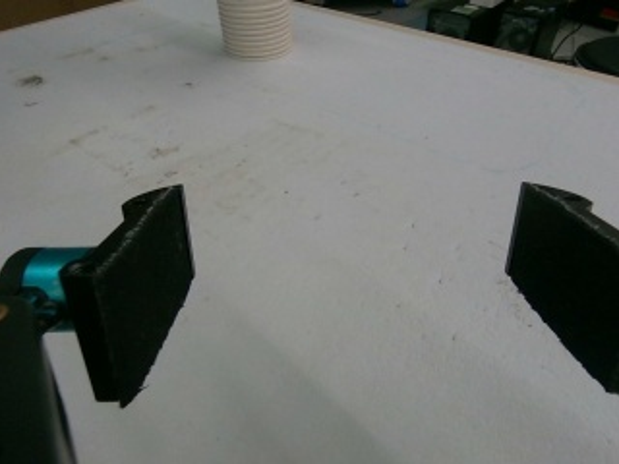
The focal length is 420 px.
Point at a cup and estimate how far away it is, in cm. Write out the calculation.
Location: (256, 20)
Opposite edges: (223, 29), (291, 29)
Apparent size = 291 − 223 = 68 px
Physical size ≈ 6.8 cm
Distance from the camera = focal length × physical size / apparent size = 420 × 6.8 / 68 = 42.0 cm
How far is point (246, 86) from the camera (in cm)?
38.5
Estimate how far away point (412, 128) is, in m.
0.32
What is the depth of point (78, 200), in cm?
26.8
